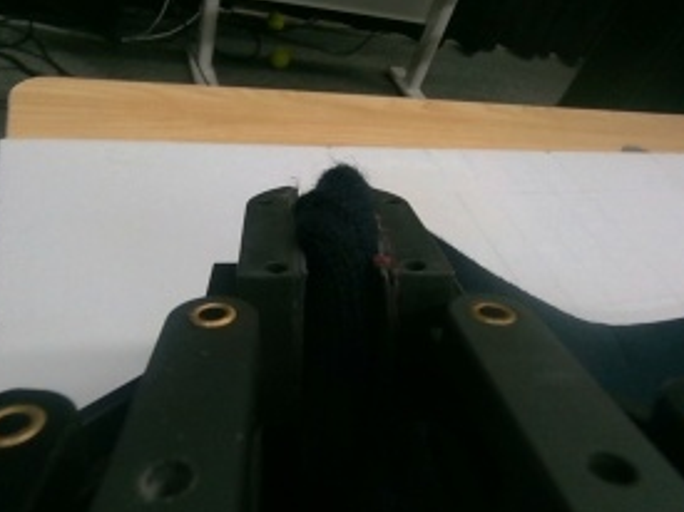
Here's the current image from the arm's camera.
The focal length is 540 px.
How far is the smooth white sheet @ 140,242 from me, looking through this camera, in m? 0.267 meters
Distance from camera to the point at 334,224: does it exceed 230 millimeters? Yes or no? no
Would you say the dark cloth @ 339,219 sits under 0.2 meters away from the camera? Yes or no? yes
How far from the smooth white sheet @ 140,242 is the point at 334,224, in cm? 19.9 centimeters
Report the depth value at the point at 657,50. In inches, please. 51.1 inches
